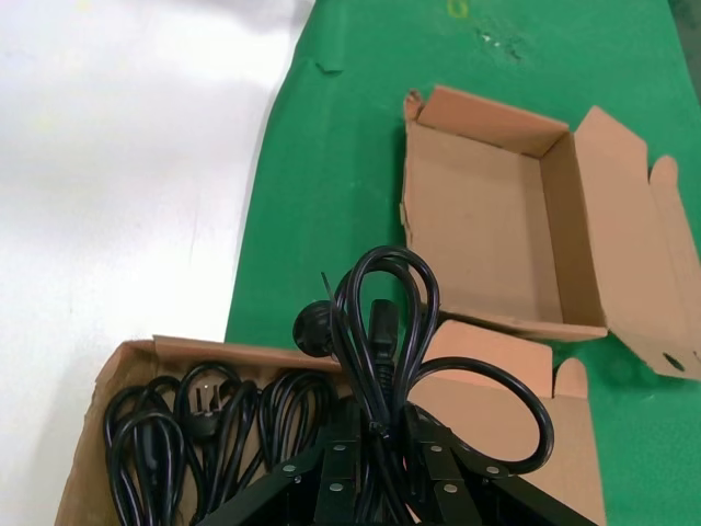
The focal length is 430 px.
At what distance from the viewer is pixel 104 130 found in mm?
394

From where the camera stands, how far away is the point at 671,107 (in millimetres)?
664

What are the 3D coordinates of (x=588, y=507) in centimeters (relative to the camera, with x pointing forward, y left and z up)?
(38.3, -21.3, -21.9)

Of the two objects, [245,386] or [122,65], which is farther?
[122,65]

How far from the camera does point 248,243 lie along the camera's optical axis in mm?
392

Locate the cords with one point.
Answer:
(209,421)

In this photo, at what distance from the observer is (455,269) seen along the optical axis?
0.444 meters

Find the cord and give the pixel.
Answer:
[378,330]

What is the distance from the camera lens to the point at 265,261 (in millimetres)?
391

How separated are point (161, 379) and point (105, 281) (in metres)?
0.100

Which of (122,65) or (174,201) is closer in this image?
(174,201)

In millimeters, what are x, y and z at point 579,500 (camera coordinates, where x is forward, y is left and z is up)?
(382, -204, -211)

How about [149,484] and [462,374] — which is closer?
[149,484]

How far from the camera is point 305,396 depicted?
1.121ft

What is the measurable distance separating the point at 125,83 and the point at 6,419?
311mm

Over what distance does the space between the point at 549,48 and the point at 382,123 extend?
333 millimetres

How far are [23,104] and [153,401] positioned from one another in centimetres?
29.7

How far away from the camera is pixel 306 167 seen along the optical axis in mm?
438

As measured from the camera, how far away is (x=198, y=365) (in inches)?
12.87
